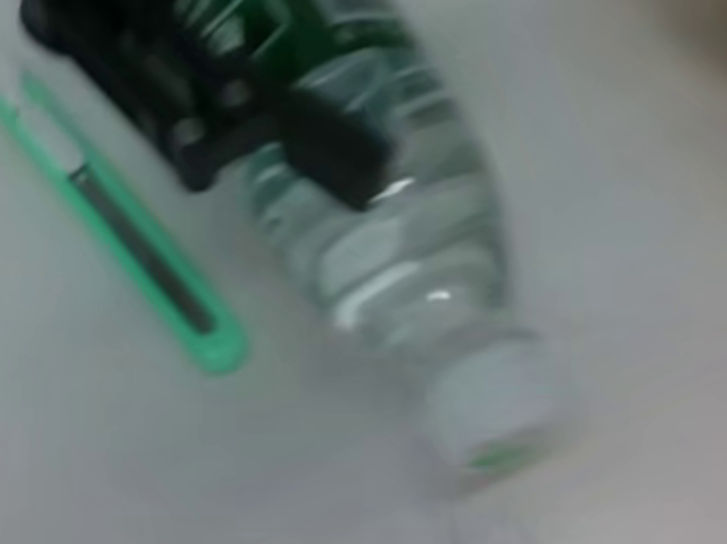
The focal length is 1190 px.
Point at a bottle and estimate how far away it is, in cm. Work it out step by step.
Pixel: (404, 276)
Endpoints: (287, 259), (473, 137)
Apparent size = √((473 - 287)² + (259 - 137)²) = 222 px
Real size ≈ 5.5 cm
Depth = focal length × real size / apparent size = 1190 × 5.5 / 222 = 29.5 cm
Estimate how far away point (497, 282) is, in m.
0.28
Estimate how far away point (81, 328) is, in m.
0.34
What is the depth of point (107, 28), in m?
0.19
